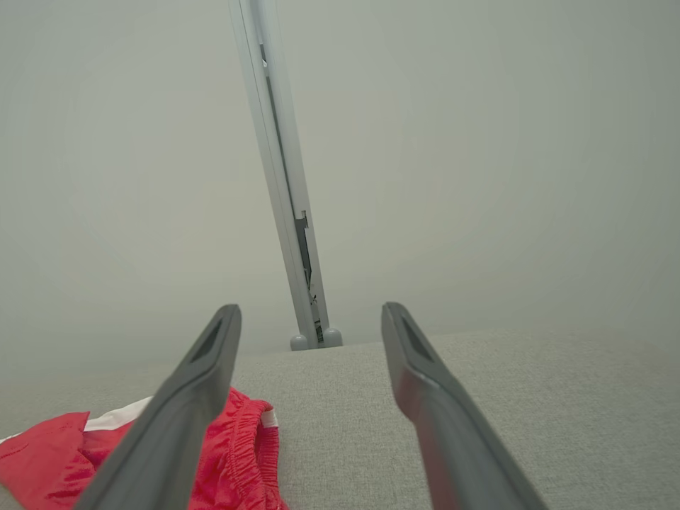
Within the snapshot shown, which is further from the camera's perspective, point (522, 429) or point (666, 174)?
point (666, 174)

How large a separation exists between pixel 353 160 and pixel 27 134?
2.023 ft

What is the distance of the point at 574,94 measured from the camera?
61.2 cm

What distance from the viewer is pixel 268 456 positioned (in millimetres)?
270

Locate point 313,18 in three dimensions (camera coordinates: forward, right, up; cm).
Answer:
(56.7, -4.3, 38.8)

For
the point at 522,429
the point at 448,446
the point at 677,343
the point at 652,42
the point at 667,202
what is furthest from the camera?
the point at 677,343

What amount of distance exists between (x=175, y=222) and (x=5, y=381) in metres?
0.63

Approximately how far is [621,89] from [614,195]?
0.18 metres

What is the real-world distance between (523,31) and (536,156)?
204mm

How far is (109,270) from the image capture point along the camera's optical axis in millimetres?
684

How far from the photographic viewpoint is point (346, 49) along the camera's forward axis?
58.4 cm

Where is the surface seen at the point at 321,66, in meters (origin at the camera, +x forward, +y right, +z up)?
(0.591, -0.031, 0.321)

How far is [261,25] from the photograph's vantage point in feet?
1.88

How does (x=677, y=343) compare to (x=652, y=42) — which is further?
(x=677, y=343)

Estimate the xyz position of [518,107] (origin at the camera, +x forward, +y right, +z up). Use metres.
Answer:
(0.618, 0.302, 0.251)

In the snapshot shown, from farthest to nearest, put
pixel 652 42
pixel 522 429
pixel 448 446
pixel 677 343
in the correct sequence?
pixel 677 343 > pixel 652 42 > pixel 522 429 > pixel 448 446

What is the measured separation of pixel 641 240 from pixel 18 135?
3.913 feet

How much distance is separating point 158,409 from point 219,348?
0.02 m

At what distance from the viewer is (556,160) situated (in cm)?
64.6

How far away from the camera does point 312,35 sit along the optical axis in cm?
57.6

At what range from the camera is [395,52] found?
58.8 centimetres

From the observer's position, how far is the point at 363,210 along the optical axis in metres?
0.67

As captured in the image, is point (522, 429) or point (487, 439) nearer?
point (487, 439)
